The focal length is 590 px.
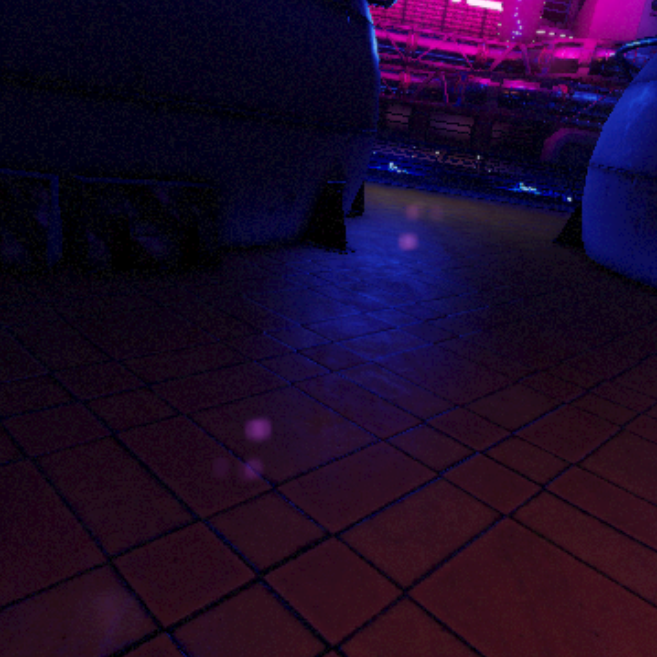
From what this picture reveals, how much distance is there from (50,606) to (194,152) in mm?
5581

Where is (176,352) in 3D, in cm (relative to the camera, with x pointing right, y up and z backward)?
(-114, -18, -448)

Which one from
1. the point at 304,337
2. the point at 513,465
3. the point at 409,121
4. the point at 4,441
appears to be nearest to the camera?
the point at 4,441

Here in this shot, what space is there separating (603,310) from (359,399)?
16.1 ft

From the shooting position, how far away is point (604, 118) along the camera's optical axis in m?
33.9

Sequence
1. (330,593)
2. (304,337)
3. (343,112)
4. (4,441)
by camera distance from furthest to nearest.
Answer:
(343,112), (304,337), (4,441), (330,593)

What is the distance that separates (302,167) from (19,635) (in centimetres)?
655

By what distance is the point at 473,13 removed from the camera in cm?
4084

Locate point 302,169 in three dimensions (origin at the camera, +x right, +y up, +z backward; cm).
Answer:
(-33, 212, -776)

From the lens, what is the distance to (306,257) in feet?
26.1

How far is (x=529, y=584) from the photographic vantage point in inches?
105

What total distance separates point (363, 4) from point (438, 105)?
112 ft

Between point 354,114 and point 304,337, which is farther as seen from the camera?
point 354,114

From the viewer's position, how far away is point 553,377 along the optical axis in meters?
5.10

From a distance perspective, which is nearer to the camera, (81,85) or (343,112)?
(81,85)

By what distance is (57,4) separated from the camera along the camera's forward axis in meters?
6.05

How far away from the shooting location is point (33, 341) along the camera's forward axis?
4.31 meters

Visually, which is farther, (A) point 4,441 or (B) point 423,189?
(B) point 423,189

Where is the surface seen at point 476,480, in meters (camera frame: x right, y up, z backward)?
(0.87, -0.88, -3.41)

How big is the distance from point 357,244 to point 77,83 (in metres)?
4.52

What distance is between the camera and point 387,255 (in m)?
8.82

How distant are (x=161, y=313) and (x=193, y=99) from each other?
9.21 feet

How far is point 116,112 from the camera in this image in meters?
6.43
